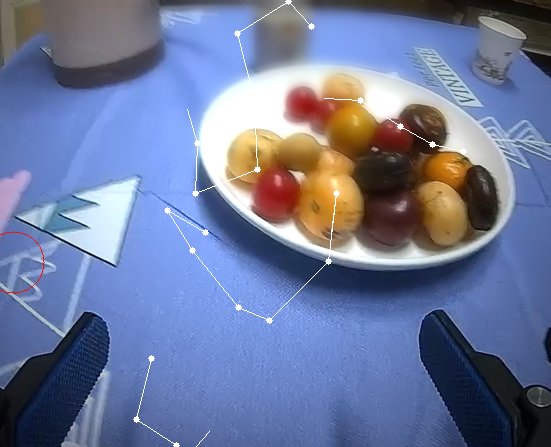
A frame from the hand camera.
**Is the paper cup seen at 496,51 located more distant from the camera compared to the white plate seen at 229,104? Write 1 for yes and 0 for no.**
1

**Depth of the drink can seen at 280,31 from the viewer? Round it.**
About 38cm.

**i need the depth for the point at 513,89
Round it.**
About 47cm.

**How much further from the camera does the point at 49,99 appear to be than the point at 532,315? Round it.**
About 17cm.

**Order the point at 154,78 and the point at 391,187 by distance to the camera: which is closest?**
The point at 391,187.

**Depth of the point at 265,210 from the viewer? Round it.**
About 25cm.

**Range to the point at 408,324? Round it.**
About 23cm.

